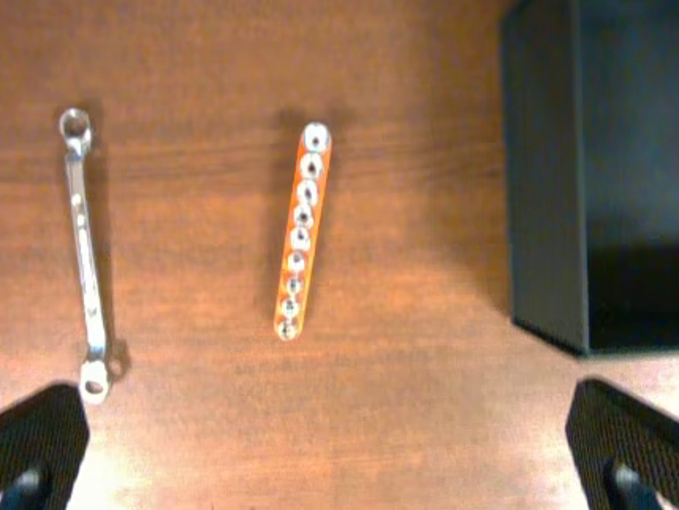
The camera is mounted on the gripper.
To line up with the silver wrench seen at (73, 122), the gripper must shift left.
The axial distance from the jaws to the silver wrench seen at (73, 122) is 0.22 m.
